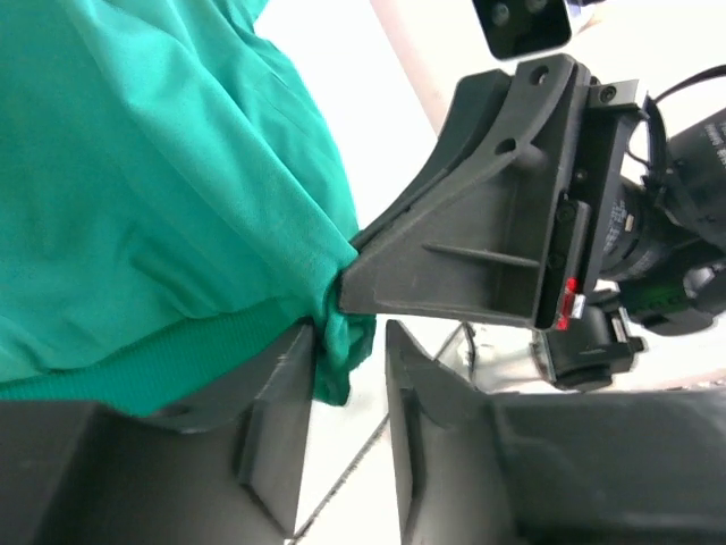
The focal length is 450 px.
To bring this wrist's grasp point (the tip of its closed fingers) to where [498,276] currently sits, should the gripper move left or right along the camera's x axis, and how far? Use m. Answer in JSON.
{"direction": "right", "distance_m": 0.058}

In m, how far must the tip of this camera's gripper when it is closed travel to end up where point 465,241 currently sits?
0.05

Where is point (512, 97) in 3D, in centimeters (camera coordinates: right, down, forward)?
(5.7, -7.0, 17.1)

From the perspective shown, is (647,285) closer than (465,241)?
No

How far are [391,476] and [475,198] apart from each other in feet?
0.88

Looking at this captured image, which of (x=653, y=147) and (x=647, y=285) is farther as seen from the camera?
(x=647, y=285)

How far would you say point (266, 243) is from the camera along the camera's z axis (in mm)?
139

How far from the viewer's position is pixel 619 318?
1.267ft

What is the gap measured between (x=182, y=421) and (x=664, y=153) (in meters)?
0.22

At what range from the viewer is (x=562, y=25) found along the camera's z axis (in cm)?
18.8

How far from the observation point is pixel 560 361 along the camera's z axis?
40.7 centimetres

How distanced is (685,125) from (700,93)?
4.2cm

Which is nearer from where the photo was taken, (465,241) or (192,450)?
(192,450)

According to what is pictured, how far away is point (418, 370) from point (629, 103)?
0.13m

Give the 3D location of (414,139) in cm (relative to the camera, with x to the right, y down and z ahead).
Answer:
(6.7, -19.2, 61.1)

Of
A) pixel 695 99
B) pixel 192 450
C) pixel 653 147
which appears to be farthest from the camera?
pixel 695 99

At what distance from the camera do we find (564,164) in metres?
0.16

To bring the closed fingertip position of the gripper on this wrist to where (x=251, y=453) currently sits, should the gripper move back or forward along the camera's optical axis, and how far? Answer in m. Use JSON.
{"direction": "back", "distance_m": 0.082}

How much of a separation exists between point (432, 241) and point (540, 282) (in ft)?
0.16

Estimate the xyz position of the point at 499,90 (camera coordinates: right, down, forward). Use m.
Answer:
(0.055, -0.077, 0.180)

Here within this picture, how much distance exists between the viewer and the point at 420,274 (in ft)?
0.49

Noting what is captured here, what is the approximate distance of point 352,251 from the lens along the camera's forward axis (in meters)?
0.14

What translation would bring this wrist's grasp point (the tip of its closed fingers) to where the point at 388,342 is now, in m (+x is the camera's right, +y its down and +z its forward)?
(0.012, 0.001, -0.031)

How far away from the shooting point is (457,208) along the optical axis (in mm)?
154

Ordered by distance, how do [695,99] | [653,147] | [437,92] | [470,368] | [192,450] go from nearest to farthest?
[192,450] → [653,147] → [470,368] → [695,99] → [437,92]

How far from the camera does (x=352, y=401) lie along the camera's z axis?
1.139 ft

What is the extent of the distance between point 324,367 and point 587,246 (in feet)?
0.36
